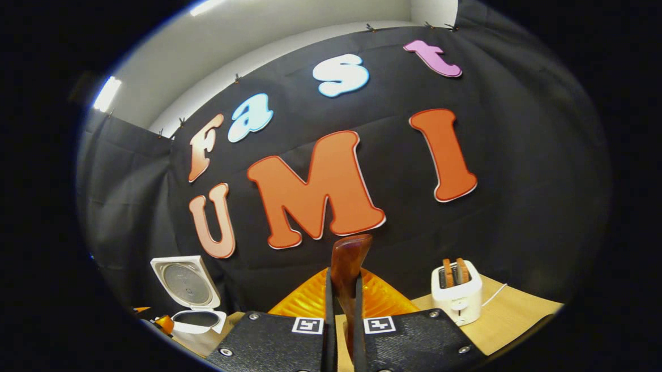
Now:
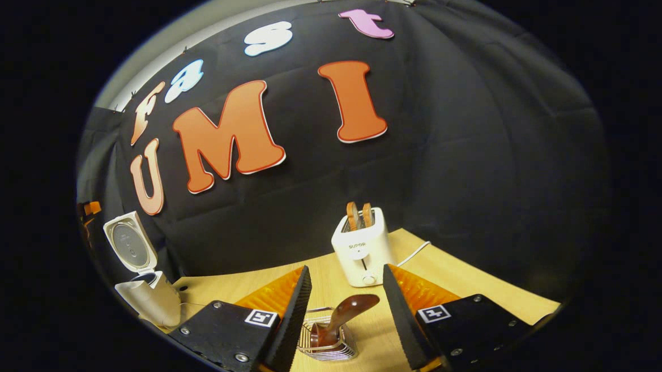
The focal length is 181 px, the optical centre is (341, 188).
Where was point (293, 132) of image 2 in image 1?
[388, 190]
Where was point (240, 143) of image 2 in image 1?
[335, 204]
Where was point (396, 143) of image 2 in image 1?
[482, 196]
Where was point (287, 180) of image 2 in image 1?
[387, 241]
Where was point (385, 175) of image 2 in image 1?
[475, 229]
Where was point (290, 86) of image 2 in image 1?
[384, 139]
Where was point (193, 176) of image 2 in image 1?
[275, 232]
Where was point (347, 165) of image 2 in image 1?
[444, 223]
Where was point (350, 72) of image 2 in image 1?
[440, 122]
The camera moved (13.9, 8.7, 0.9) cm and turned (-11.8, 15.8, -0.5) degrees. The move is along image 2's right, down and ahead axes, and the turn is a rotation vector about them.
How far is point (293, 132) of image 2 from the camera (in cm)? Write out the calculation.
Same point in image 1: (388, 190)
Lens distortion: too large to triangulate
Estimated depth ≈ 46.2 cm
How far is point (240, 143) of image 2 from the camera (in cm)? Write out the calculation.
Same point in image 1: (335, 204)
Lens distortion: too large to triangulate
Estimated depth ≈ 43.9 cm
